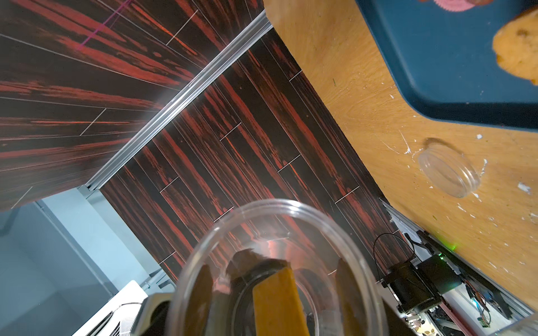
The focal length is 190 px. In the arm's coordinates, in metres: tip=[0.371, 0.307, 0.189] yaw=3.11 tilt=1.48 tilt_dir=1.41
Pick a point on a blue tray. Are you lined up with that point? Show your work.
Blue tray: pixel (434, 43)
Where the gripper would land, going straight down: right of the picture
Error right in the picture ≈ -0.021 m
Error up in the picture ≈ -0.098 m
Picture right, in the arm's axes = (cos(yaw), sin(yaw)) = (cos(3.11), sin(3.11)) = (-1.000, 0.032)
Picture up, in the arm's axes = (-sin(yaw), cos(yaw)) = (-0.032, -1.000)
Move = error right · picture right + error up · picture up = -0.021 · (-1.000, 0.032) + (-0.098) · (-0.032, -1.000) = (0.024, 0.097) m
Goal = tip + move = (0.371, 0.307) + (0.024, 0.097) = (0.395, 0.404) m
Distance to move = √(0.024² + 0.097²) = 0.100 m
Lined up (within 0.02 m)? 0.100 ≥ 0.02, so no
